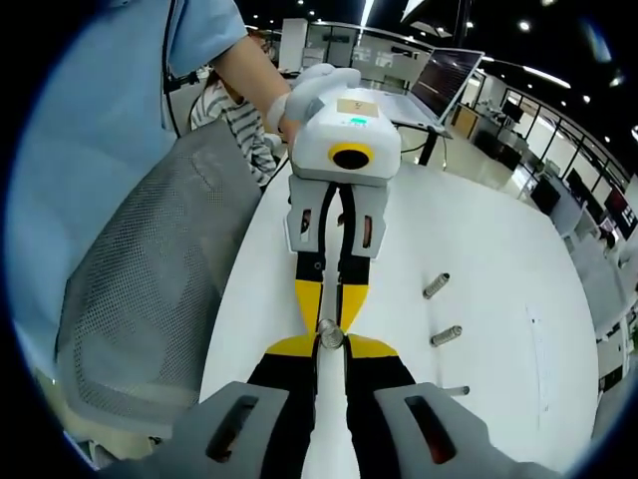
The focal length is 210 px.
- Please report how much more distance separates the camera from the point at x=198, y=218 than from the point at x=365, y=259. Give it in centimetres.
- About 9.3 centimetres.
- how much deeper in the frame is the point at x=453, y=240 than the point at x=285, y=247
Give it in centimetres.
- About 5.5 centimetres.
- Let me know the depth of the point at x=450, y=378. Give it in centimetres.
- About 20.8 centimetres.
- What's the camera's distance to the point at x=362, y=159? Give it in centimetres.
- About 10.7 centimetres.
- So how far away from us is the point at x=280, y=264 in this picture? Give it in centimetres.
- About 29.7 centimetres.
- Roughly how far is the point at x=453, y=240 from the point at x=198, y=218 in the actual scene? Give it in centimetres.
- About 45.0 centimetres.
